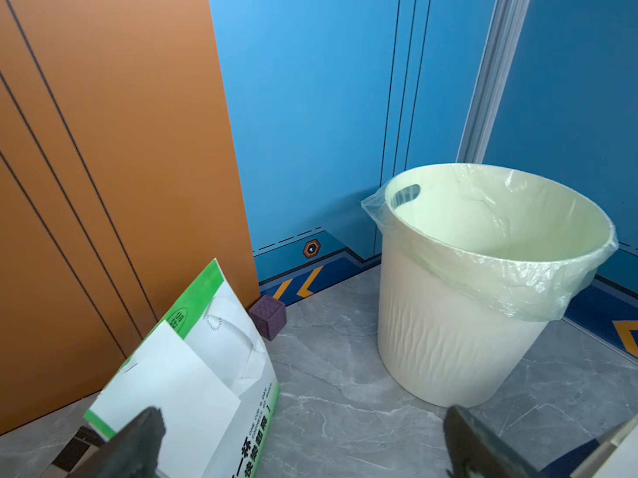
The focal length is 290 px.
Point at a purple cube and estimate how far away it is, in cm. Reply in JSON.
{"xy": [266, 313], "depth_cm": 59.3}
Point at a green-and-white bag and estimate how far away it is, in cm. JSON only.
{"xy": [199, 371], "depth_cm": 30.8}
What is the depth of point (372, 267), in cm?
78.5
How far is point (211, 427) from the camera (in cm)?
30.4
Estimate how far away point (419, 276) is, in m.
0.368
